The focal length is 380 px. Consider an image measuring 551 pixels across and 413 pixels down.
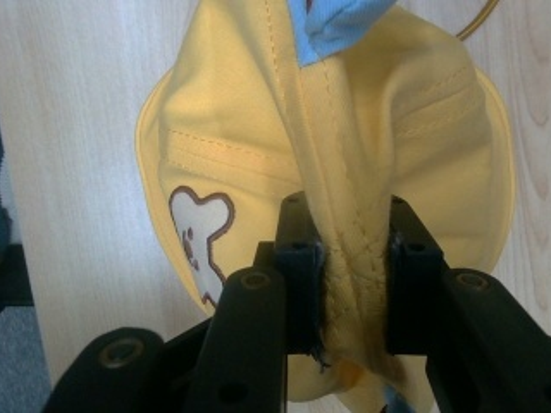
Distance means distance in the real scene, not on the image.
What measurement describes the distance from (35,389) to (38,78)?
95.3 cm

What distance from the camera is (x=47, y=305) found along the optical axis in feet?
0.85

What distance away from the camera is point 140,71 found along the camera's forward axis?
0.790 ft

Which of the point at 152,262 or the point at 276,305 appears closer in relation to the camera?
the point at 276,305

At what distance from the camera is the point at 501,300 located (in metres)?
0.06

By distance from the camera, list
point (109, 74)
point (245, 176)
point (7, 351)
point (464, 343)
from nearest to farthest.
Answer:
point (464, 343) < point (245, 176) < point (109, 74) < point (7, 351)

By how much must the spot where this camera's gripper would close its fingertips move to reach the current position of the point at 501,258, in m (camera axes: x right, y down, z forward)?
(0.147, 0.032, 0.148)

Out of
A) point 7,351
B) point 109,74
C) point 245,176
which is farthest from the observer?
point 7,351

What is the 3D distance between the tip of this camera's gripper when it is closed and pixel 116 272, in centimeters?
19.6

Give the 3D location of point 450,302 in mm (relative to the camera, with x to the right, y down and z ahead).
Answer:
(32, 18, 67)

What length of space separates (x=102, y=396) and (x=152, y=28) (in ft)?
0.77

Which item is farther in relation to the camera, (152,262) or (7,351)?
(7,351)

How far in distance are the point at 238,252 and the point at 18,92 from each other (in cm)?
20.5

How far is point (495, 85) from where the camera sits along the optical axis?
0.786 feet

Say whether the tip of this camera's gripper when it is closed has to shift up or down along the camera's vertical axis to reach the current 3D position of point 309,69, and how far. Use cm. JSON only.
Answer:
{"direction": "up", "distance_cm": 3.4}

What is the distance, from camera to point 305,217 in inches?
3.61

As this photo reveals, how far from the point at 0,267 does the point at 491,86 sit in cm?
49.6

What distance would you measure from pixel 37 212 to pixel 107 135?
6.8cm

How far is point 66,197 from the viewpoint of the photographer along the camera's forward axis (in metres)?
0.25

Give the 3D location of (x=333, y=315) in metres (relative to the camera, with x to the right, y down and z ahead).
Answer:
(0.013, 0.025, 0.085)

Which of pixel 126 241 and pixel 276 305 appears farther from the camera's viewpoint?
pixel 126 241

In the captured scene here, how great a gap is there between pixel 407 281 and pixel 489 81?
21.8cm

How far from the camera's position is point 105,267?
0.847 feet

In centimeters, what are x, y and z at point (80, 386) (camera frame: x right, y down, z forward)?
(-2.7, 2.5, 5.4)

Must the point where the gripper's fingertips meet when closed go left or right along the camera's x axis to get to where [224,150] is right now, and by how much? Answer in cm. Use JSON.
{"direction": "left", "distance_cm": 3.4}

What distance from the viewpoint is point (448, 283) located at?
0.229 feet

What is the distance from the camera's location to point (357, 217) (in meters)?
0.08
